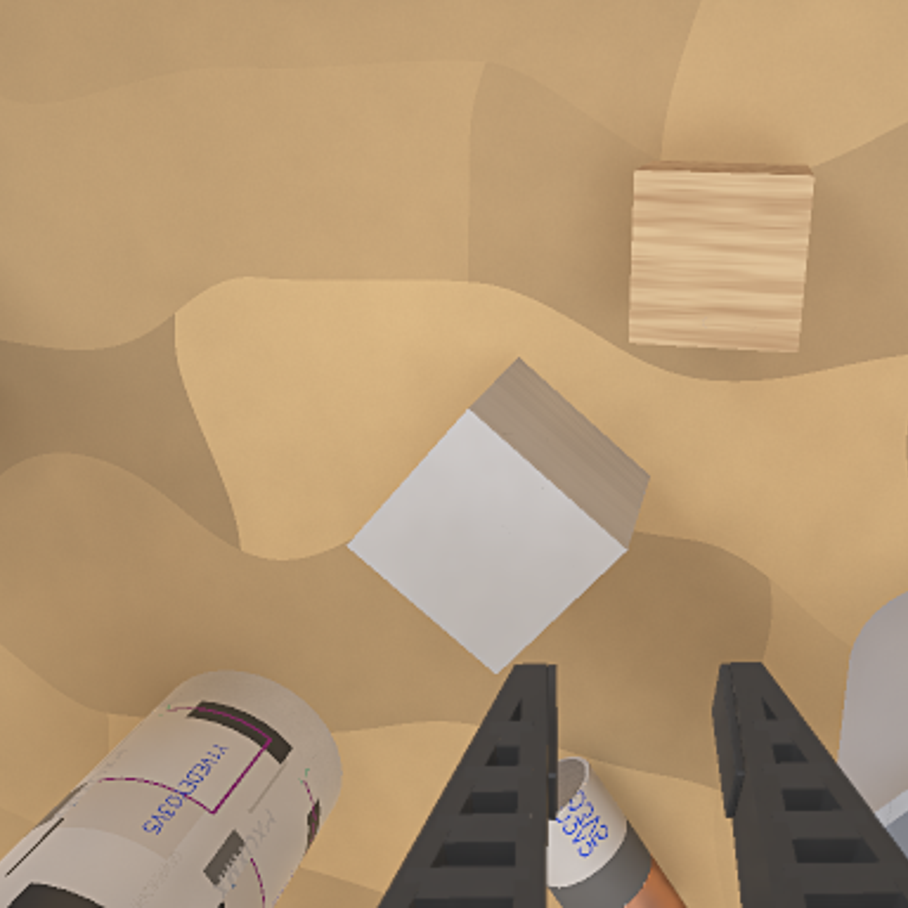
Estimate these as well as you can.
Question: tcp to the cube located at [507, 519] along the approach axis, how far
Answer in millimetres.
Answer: 57 mm.

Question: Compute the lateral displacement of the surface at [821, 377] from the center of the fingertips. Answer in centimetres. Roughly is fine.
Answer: Right 5 cm.

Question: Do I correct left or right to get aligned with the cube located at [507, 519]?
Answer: Left.

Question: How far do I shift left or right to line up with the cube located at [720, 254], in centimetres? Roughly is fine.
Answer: Right 2 cm.

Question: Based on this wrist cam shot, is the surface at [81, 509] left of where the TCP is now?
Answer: Yes.

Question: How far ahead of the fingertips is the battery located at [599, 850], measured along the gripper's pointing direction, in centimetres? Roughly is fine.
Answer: 3 cm.

